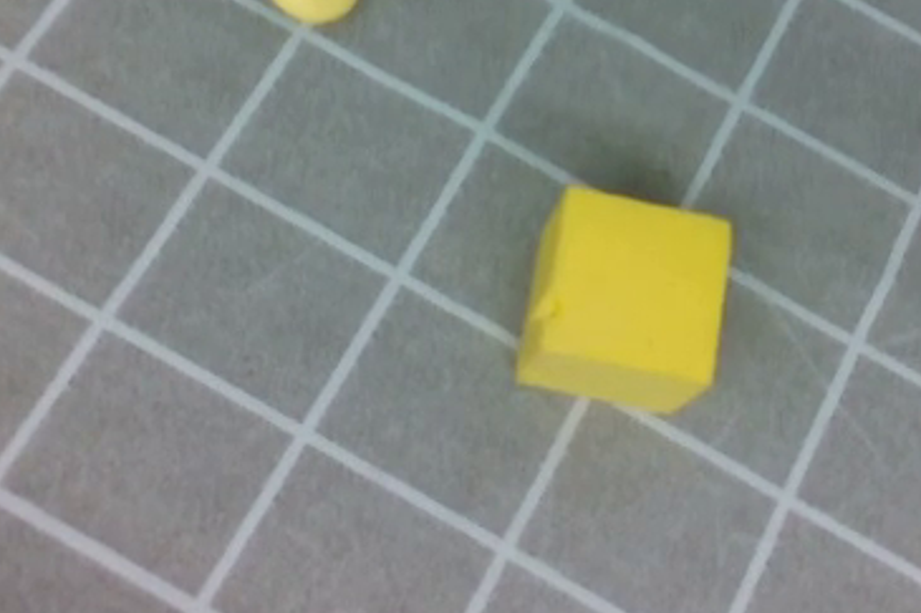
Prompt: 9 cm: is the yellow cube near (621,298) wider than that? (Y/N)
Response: N.

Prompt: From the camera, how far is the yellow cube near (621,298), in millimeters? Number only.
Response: 309

